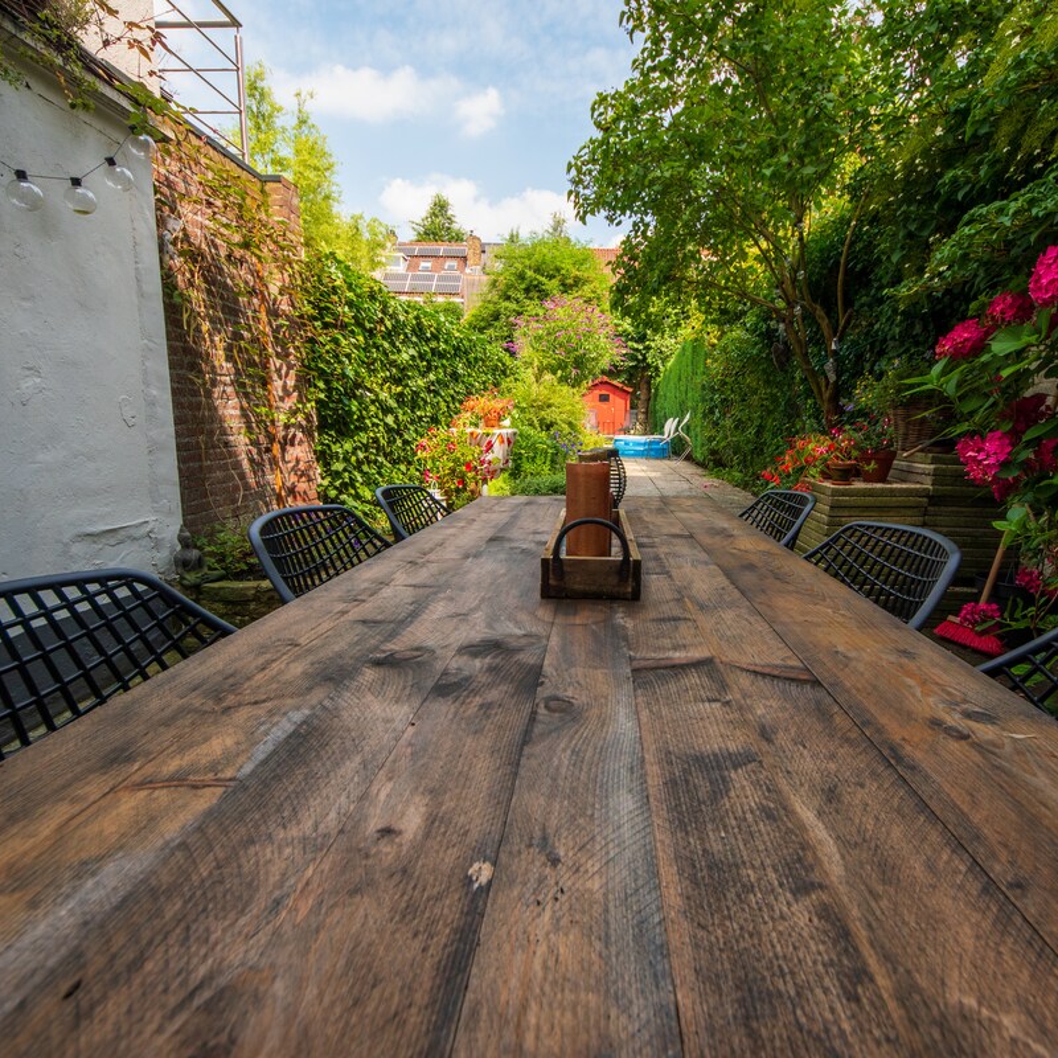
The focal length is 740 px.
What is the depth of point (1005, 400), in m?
2.214
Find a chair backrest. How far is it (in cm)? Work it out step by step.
Pixel: (890, 565)
Edges: (815, 546), (951, 581)
Apparent size = √((951 - 815)² + (581 - 546)²) = 140 px
Actual size ≈ 35.7 cm
Distance = focal length × actual size / apparent size = 740 × 35.7 / 140 = 188.7 cm
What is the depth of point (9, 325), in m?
2.468
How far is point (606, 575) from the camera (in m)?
1.520
